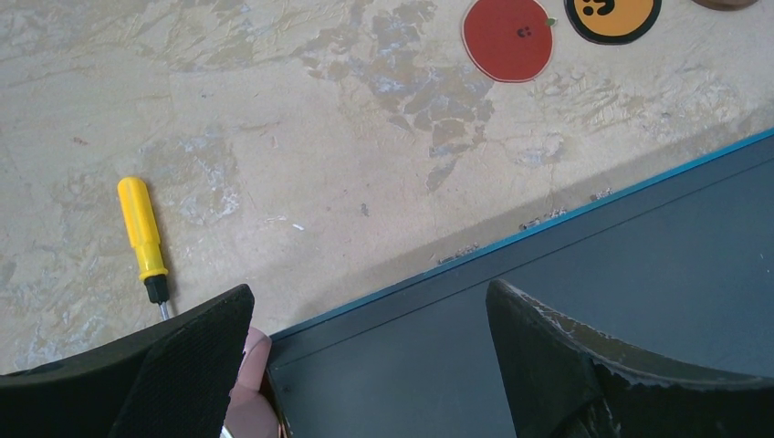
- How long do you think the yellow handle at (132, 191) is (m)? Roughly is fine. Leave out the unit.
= 0.08
